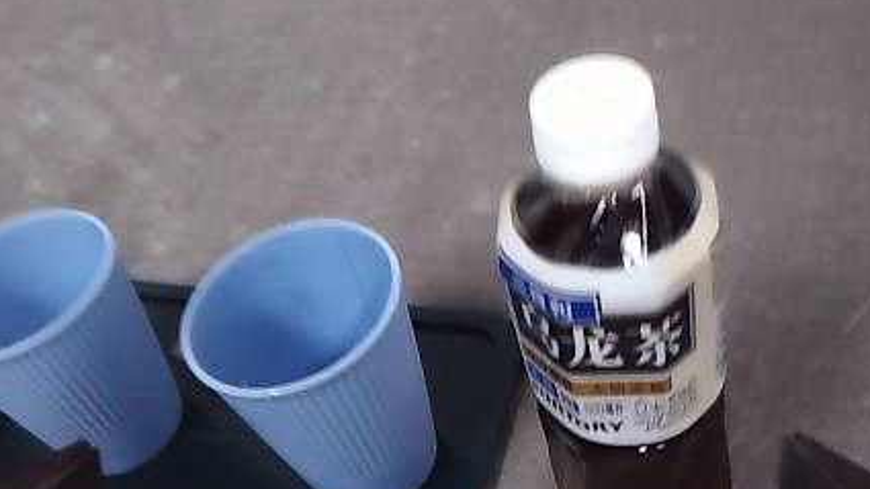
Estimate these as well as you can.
Operator: Would the bottle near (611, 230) need to move right to be level horizontally with the gripper, the gripper staying put? Answer in JSON.
Robot: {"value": false}
Operator: Should the gripper move to the right or to the left in order to line up with the blue cup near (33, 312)? Answer in JSON.
Robot: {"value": "left"}
Operator: Does moving the blue cup to where the bottle is mean moving it farther from the camera or closer to the camera? Answer in JSON.
Robot: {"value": "closer"}
